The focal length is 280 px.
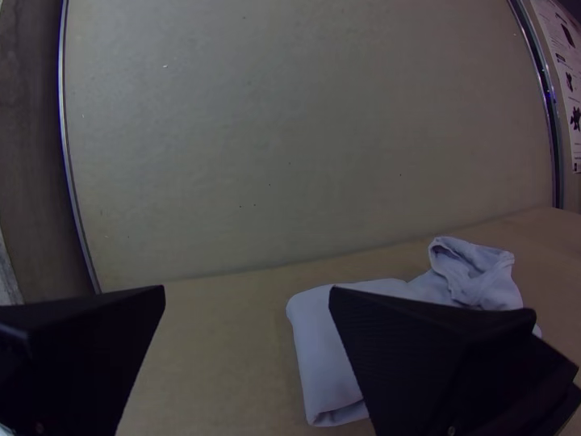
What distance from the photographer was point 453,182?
612 millimetres

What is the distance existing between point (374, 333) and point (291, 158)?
0.509 metres

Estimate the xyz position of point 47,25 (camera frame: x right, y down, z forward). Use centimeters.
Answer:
(-59.2, -51.4, 36.8)

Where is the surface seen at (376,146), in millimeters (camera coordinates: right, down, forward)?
(191, -154, 577)

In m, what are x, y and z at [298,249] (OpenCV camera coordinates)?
(0.017, 0.068, 0.597)

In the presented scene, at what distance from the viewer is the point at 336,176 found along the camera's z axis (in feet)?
1.897

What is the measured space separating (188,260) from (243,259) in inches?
4.77

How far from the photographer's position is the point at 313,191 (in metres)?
0.579

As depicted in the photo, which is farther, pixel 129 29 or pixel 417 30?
pixel 417 30

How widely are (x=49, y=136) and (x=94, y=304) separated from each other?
67.9cm

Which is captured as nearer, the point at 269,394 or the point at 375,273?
the point at 269,394

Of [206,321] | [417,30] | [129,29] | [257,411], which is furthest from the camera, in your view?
[417,30]

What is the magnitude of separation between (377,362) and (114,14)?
77.8 cm

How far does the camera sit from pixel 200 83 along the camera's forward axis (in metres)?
0.509

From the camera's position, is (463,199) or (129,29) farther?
(463,199)

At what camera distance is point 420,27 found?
0.539m

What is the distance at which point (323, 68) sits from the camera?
21.09 inches

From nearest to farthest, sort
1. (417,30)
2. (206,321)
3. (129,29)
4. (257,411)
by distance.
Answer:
1. (257,411)
2. (206,321)
3. (129,29)
4. (417,30)

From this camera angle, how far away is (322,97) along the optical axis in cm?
54.6

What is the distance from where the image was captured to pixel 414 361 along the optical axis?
5.8cm

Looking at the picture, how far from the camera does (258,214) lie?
0.574 metres

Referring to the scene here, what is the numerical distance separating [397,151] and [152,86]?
55.1cm

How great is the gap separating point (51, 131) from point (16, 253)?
310mm
